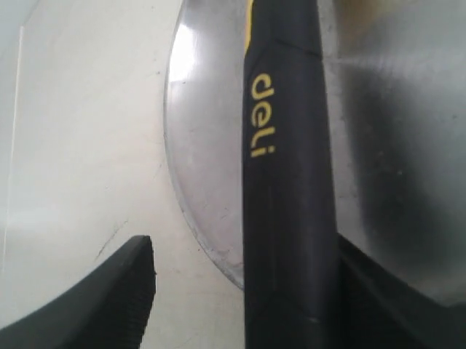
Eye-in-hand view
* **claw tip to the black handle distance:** 41 mm
